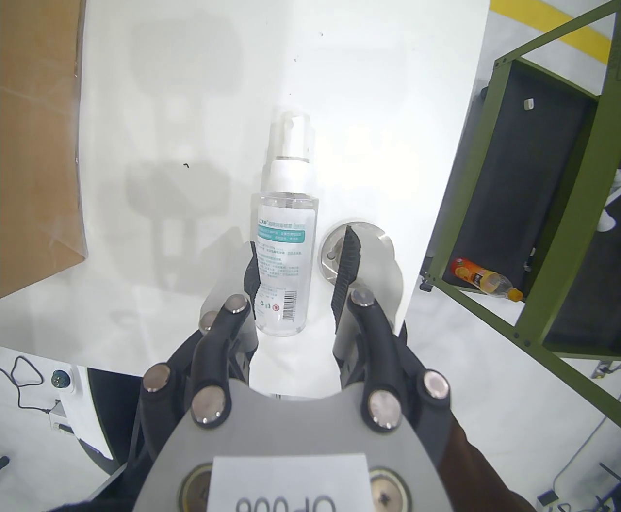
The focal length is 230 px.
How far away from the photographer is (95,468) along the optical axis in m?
1.053

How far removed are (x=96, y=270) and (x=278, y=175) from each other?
0.169 metres

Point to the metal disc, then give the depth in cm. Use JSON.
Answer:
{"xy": [331, 244], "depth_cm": 18.2}

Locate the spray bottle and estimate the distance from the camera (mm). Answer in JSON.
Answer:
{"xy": [284, 252], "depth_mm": 143}

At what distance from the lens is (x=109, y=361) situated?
0.210m

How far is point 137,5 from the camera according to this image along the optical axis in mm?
136

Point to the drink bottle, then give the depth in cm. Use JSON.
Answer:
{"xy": [485, 279], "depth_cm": 61.1}

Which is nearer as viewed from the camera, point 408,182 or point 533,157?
point 408,182

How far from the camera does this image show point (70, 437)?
3.270 feet

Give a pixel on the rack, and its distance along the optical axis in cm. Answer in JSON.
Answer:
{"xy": [524, 170], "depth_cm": 64.0}

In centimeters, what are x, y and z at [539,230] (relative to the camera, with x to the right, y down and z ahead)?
(76.0, -5.8, 68.5)

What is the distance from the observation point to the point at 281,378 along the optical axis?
21.4 centimetres

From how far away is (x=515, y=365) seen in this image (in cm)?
98.6

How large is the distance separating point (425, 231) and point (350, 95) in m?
0.114

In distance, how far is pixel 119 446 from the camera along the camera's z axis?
2.047 feet

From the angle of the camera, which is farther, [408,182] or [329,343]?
[329,343]

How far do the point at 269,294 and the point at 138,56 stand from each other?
0.587 feet

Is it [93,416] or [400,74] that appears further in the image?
[93,416]

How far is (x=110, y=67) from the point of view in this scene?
145 mm

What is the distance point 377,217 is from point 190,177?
0.141 m

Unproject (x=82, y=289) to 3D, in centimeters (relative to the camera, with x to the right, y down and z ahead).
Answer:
(-18.4, 3.5, 18.9)
